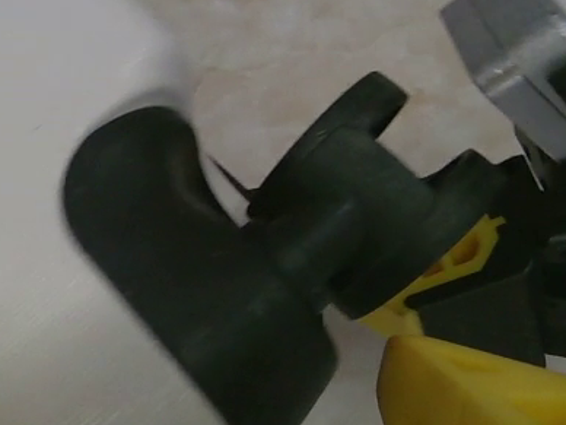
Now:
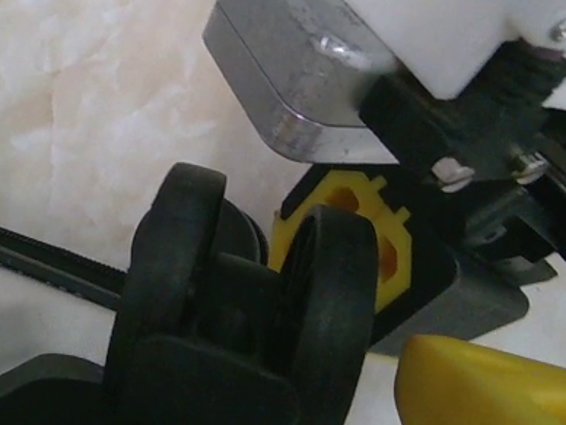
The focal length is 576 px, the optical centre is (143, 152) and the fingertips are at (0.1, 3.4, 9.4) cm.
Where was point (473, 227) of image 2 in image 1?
[555, 241]
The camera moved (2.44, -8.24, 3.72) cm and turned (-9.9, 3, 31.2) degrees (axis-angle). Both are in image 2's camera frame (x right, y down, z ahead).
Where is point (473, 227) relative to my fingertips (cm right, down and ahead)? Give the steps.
Match in image 1: (555, 241)
Lens distortion: small
With the camera's turn undone = (555, 241) rotated by (9.9, -3, -31.2) degrees = (481, -70)
Shift in y = -70 - 227 = -297 px
Pixels from centre = -70 - 152 = -222 px
Depth = (focal length * move down - pixels from centre * move ahead) / shift = (576 * (-8.24) - (-222) * 3.72) / (-297) = (-4746.24 - (-825.84)) / (-297) = -3920.4 / (-297) = 13.2 cm
Right of the camera = (x - centre x) * depth / focal length = (473 - 143) * 13.2 / 576 = 7.6 cm
Down from the camera = (y - centre y) * depth / focal length = (227 - 152) * 13.2 / 576 = 1.7 cm
From the fingertips = (right, down, depth) - fingertips = (7.6, 1.7, 13.2) - (0.1, 3.4, 9.4) = (7.5, -1.7, 3.8) cm
Would closing now pinch that exact spot? no
